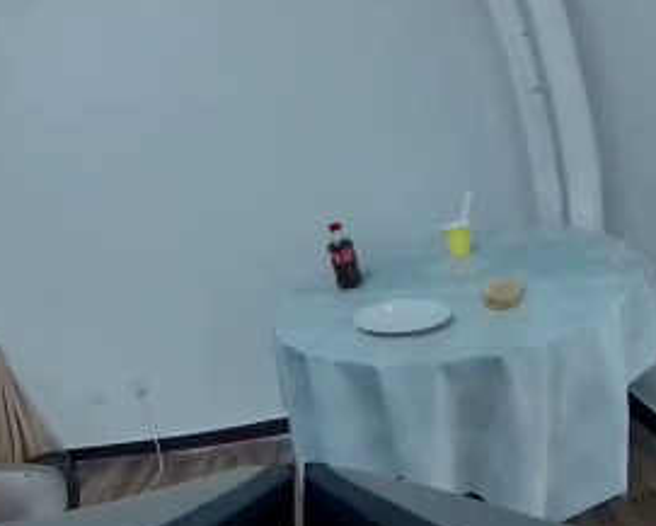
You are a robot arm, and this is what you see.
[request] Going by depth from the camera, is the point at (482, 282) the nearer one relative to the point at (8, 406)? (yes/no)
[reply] yes
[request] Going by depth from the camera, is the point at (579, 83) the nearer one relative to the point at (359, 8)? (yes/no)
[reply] yes
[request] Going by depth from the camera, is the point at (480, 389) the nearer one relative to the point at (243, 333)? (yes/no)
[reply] yes
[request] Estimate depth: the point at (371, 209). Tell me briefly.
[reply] Maybe 4.4 ft.
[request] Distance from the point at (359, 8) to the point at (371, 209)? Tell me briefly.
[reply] The distance is about 2.4 ft.
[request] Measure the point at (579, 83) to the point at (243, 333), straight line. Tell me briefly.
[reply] Roughly 4.5 ft.
